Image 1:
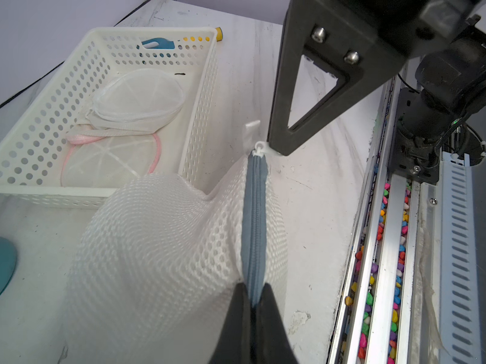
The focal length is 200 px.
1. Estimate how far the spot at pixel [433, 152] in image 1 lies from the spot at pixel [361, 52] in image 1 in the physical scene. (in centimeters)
33 cm
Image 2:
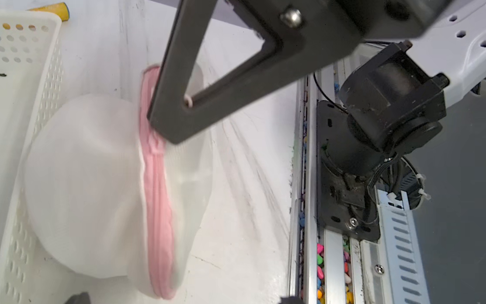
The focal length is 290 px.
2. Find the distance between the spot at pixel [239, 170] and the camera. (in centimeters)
38 cm
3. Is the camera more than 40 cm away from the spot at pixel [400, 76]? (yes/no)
no
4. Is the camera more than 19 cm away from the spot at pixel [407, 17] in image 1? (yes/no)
no
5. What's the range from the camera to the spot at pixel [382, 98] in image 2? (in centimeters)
32 cm
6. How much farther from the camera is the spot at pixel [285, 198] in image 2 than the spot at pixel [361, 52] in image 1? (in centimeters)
28 cm
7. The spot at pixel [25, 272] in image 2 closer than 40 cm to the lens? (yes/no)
yes
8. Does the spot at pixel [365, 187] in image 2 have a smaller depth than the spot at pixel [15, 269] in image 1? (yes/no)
no
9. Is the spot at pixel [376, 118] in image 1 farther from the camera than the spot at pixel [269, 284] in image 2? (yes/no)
yes
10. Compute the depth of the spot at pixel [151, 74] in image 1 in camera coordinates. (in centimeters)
43 cm
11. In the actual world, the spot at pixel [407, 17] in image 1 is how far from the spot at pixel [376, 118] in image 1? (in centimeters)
35 cm
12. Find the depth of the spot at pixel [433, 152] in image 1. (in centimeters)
31 cm
